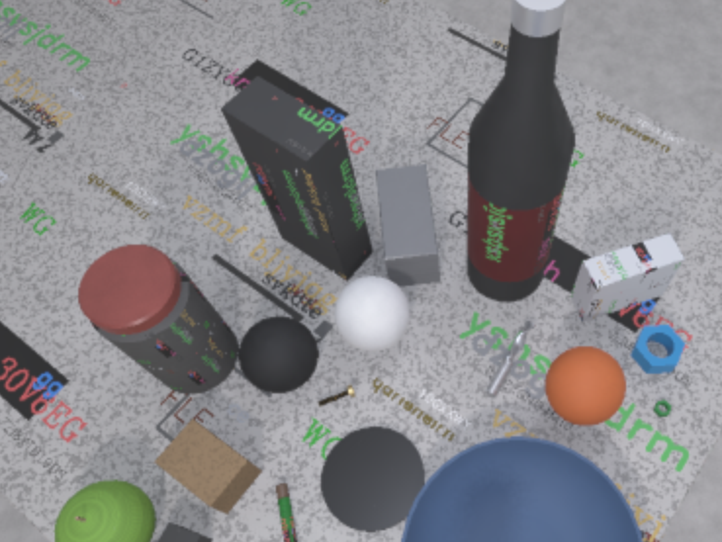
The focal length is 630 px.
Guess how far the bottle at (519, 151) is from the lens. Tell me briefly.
Somewhere near 16 inches.
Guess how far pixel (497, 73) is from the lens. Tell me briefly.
Somewhere near 29 inches.
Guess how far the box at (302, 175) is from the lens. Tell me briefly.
Somewhere near 19 inches.
